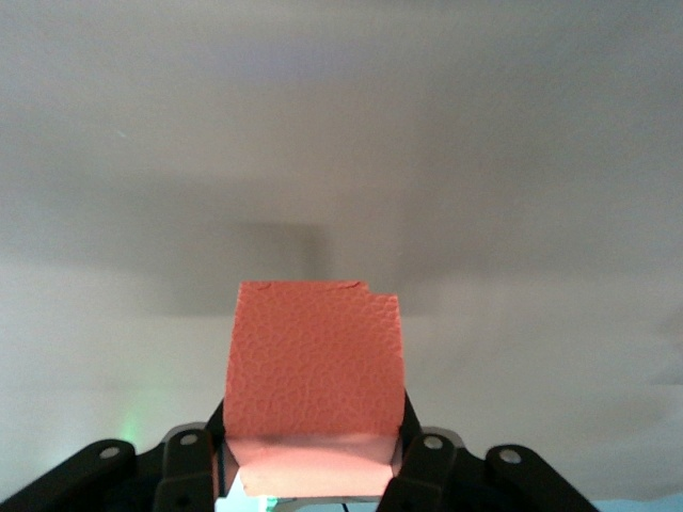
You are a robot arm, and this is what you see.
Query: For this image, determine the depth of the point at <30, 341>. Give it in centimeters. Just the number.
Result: 25.3
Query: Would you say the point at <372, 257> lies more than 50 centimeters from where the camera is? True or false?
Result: false
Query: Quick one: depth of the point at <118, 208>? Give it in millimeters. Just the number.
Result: 180
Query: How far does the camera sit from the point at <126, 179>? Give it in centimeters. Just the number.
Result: 17.0
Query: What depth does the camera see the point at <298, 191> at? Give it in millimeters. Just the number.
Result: 179
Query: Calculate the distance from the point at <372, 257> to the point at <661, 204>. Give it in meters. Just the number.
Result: 0.140
